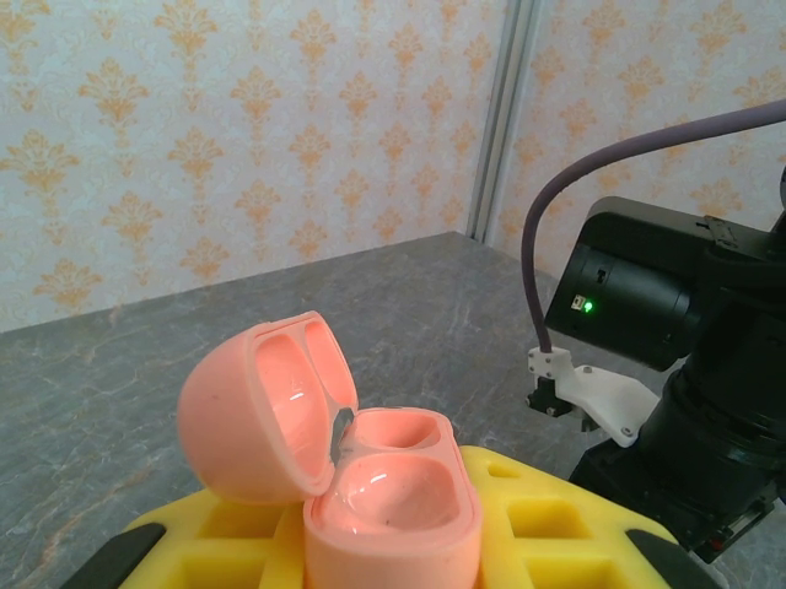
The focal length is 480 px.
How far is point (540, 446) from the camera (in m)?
0.408
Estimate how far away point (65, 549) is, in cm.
29.0
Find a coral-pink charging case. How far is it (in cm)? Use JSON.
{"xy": [260, 404], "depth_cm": 5.5}
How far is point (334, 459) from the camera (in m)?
0.070
